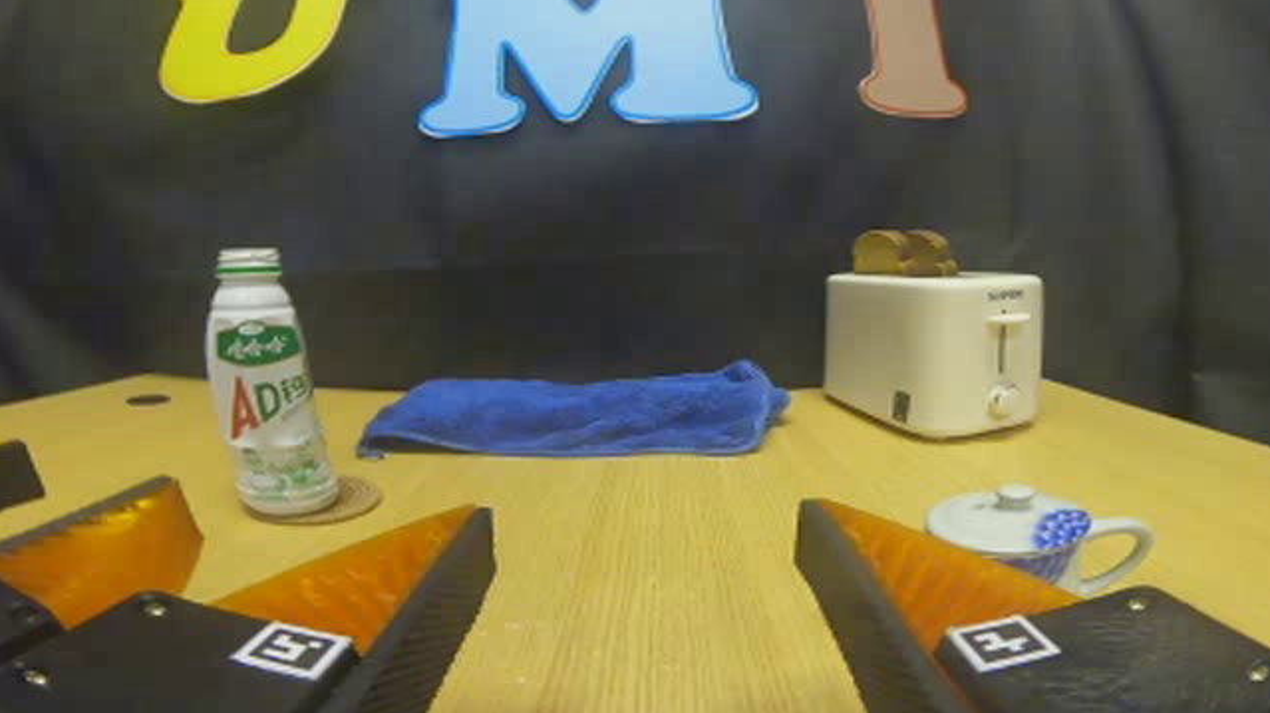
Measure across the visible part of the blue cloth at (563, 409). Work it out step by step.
Physical span: about 36.7 cm
Endpoints: (379, 412), (785, 406)
Span in the image = sqrt((785 - 379)^2 + (412 - 406)^2) = 406 px
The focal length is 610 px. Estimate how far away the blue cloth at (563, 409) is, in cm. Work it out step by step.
Distance = focal length * physical span / span in the image = 610 * 36.7 / 406 = 55.1 cm
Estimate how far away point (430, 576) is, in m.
0.108
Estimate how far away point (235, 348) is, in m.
0.292
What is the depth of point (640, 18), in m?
0.627
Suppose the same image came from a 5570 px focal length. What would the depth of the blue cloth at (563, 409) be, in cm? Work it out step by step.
Distance = focal length * physical span / span in the image = 5570 * 36.7 / 406 = 503.5 cm
